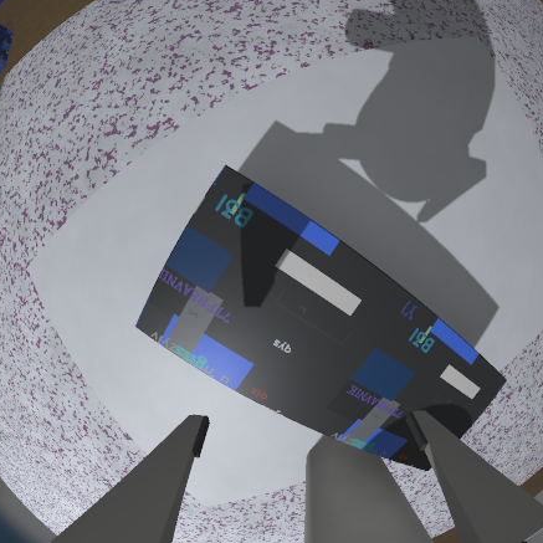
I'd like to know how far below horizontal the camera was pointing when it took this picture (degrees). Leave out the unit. 82
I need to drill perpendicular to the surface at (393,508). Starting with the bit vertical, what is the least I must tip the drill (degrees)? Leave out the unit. 84
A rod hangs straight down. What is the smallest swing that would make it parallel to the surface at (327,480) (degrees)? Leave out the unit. 6
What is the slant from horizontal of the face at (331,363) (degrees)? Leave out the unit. 0
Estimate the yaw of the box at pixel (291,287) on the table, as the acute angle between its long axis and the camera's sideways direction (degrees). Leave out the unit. 33
